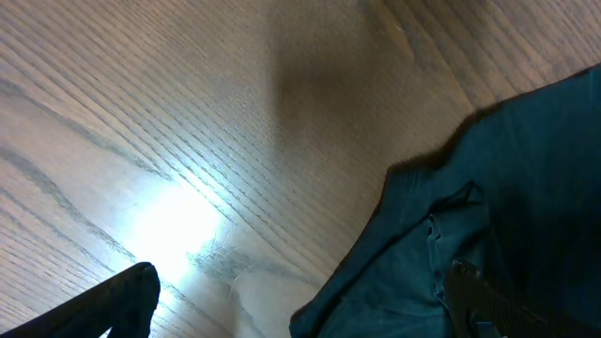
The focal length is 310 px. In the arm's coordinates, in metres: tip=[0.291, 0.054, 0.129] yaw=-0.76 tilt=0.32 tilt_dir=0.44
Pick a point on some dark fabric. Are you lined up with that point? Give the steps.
Dark fabric: at (500, 211)
Where the gripper would land: (279, 183)
Gap right in the picture ~ 0.184 m
Gap up in the picture ~ -0.025 m
Picture right, in the arm's axes = (cos(yaw), sin(yaw)) = (cos(-0.76), sin(-0.76)) = (0.725, -0.689)
Picture up, in the arm's axes = (-sin(yaw), cos(yaw)) = (0.689, 0.725)
Move = gap right * picture right + gap up * picture up = 0.184 * (0.725, -0.689) + (-0.025) * (0.689, 0.725) = (0.116, -0.145) m
New position = tip + move = (0.291, 0.054) + (0.116, -0.145) = (0.407, -0.091) m
Length of the move = sqrt(0.116**2 + (-0.145)**2) = 0.186 m
Lined up (within 0.02 m)? 0.186 >= 0.02, so no
